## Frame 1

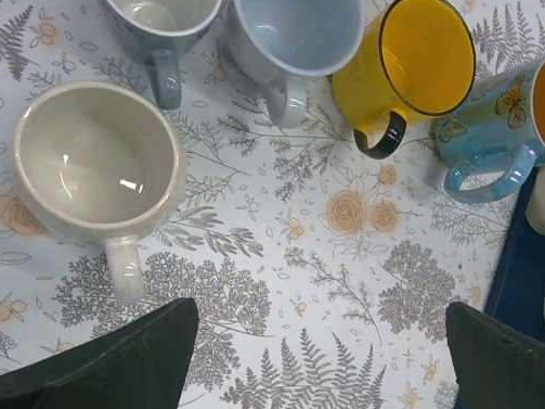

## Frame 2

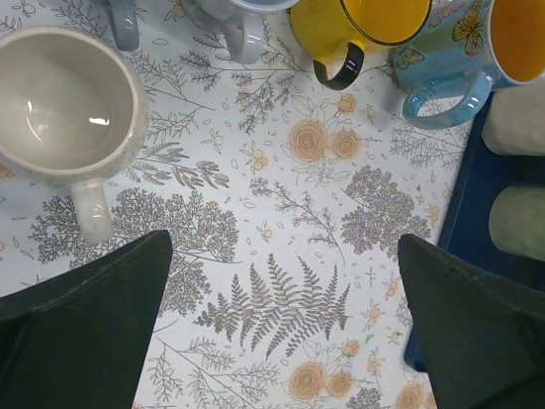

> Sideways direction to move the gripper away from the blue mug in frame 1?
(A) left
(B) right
(A)
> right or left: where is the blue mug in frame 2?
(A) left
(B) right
(B)
